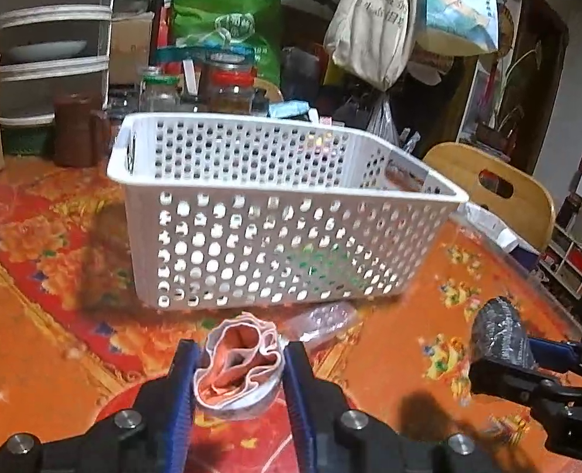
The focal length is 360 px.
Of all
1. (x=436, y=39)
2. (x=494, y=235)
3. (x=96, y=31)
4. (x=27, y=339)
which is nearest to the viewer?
(x=27, y=339)

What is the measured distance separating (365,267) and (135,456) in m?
0.261

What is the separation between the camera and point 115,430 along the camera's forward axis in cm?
6.3

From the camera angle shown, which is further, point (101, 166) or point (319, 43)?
point (319, 43)

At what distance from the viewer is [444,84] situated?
1094mm

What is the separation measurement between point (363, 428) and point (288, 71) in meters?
1.295

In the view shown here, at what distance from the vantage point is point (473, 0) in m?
0.757

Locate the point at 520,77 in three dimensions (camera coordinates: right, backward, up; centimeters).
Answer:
(164.8, -197.8, 111.9)

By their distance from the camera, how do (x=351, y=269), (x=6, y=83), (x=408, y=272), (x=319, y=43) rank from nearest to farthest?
(x=351, y=269) → (x=408, y=272) → (x=6, y=83) → (x=319, y=43)

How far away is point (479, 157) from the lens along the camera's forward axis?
826mm

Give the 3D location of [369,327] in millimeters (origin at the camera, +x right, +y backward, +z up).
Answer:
(73, -318, -82)

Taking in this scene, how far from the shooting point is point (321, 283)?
297mm

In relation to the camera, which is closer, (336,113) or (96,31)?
(96,31)

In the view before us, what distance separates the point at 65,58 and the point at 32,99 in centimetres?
9.5

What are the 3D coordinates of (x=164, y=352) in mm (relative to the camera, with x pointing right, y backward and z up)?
(-91, -244, -85)

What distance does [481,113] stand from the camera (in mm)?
2114

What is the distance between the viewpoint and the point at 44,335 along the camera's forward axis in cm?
22.2

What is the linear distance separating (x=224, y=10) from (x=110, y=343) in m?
1.111

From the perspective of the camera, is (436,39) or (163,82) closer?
(163,82)

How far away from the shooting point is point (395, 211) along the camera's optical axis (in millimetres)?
277

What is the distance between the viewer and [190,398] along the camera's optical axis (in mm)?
89

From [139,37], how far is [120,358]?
951 mm

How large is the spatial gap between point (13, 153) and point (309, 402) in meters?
0.684
